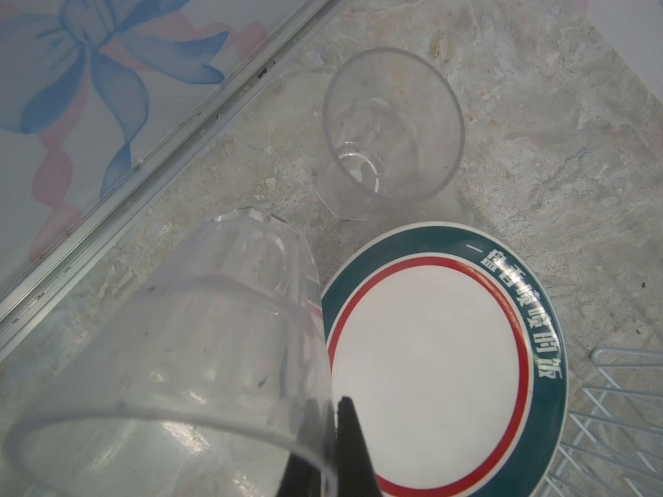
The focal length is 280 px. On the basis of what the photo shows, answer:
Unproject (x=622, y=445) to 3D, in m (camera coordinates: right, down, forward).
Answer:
(0.285, 0.180, 0.273)

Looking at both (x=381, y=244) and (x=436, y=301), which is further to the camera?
(x=436, y=301)

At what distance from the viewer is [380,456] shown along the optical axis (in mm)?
189

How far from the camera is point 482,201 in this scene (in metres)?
0.27

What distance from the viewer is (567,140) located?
29.9 cm

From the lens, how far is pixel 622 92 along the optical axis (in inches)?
12.75

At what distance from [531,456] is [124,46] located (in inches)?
14.57

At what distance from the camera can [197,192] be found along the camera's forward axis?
214 mm

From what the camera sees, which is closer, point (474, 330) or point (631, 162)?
point (474, 330)

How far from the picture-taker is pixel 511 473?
0.20 m

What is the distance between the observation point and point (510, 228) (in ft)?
0.90

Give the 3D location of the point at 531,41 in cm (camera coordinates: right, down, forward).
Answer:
(21.1, -20.5, 30.3)

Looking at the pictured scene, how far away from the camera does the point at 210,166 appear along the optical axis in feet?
0.72

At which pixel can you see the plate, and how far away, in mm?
(430, 361), 207 mm

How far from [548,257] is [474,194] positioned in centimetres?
9.7

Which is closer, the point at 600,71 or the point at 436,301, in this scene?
the point at 436,301

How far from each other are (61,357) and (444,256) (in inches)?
10.88

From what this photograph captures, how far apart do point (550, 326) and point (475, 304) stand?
0.06 meters

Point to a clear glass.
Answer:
[192, 344]
